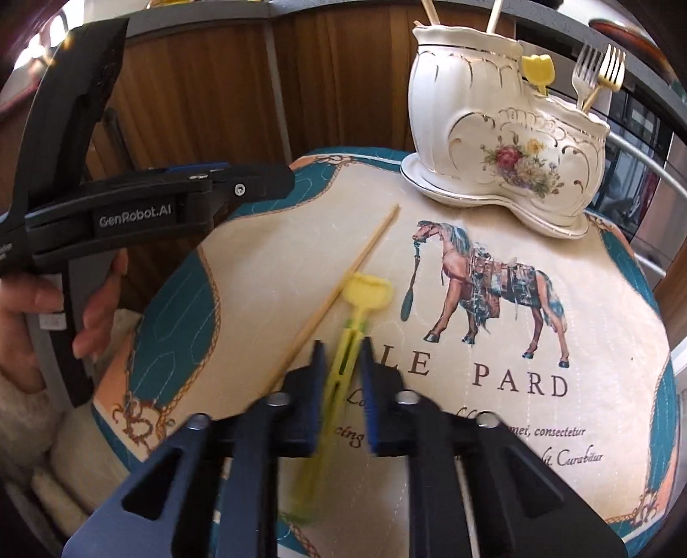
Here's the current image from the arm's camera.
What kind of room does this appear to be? A kitchen
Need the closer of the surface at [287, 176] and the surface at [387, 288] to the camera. surface at [287, 176]
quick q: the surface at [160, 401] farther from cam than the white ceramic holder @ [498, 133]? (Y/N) N.
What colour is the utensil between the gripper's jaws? Yellow
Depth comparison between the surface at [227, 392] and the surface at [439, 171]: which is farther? surface at [439, 171]
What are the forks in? A white ceramic holder
